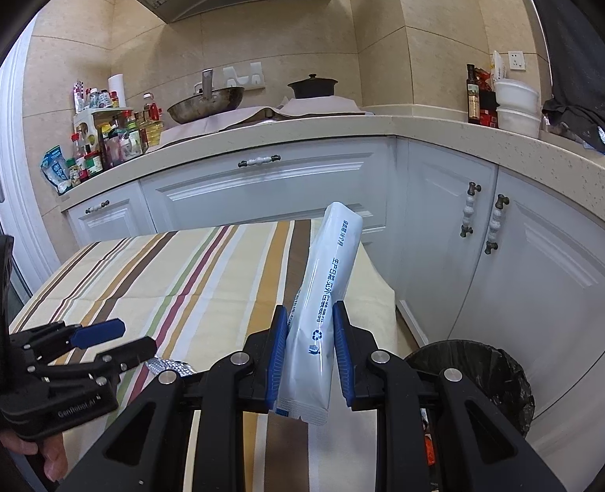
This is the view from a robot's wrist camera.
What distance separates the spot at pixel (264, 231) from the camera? 41.5 cm
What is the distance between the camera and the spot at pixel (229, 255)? 35.8 cm
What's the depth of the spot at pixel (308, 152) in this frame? 64.9 cm
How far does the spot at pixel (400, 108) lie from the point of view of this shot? 73.0 cm
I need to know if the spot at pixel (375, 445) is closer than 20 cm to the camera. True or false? true
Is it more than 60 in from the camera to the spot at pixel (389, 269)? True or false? false
